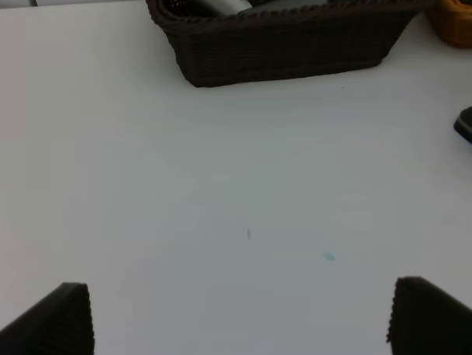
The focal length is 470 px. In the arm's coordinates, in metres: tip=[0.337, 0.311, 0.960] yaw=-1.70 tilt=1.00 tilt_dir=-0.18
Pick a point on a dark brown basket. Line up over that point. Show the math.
Dark brown basket: pixel (286, 46)
Spot straight below the gripper: below the image
Gap right in the image ≈ 0.077 m
Gap up in the image ≈ 0.358 m
Image right, in the arm's axes = (cos(yaw), sin(yaw)) = (cos(-1.70), sin(-1.70)) = (-0.129, -0.992)
Image up, in the arm's axes = (-sin(yaw), cos(yaw)) = (0.992, -0.129)
Move = gap right * image right + gap up * image up = 0.077 * (-0.129, -0.992) + 0.358 * (0.992, -0.129) = (0.345, -0.123) m
Goal = tip + move = (0.337, 0.311) + (0.345, -0.123) = (0.682, 0.188) m
Length of the move = sqrt(0.345^2 + (-0.123)^2) = 0.366 m
Already lined up (within 0.02 m)? 0.366 >= 0.02, so no
